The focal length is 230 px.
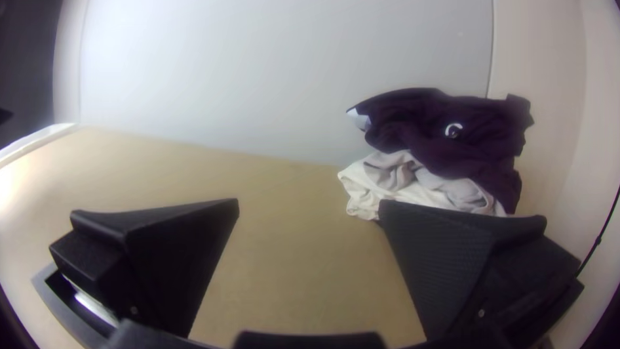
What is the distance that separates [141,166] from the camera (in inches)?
16.04

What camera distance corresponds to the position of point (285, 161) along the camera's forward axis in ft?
1.846

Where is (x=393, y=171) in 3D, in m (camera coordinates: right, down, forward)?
(0.115, -0.002, 0.298)

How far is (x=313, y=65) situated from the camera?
1.854 feet

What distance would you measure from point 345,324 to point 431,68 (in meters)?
0.675

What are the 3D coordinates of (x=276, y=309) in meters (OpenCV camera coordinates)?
(-0.034, 0.142, 0.203)

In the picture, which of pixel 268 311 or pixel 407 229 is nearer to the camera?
pixel 407 229

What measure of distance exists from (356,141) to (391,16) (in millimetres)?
392

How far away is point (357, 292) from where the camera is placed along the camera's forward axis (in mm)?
234

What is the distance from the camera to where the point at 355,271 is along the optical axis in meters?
0.266

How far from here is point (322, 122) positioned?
62.9 cm

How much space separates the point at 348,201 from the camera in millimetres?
426

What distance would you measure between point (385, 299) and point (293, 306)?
10.6 cm

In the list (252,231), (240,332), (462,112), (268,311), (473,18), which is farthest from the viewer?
(473,18)

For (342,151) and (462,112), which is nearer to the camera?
(462,112)

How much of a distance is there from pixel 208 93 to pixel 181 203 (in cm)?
41.2

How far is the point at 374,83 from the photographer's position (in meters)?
0.579

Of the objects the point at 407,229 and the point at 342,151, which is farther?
the point at 342,151

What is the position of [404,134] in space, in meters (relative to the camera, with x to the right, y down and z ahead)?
(0.123, -0.050, 0.273)

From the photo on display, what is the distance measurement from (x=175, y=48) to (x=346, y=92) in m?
0.567

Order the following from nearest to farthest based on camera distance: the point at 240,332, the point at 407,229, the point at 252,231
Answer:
the point at 407,229
the point at 240,332
the point at 252,231

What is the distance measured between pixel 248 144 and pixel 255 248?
44.5 cm

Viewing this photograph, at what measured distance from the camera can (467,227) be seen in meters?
0.049
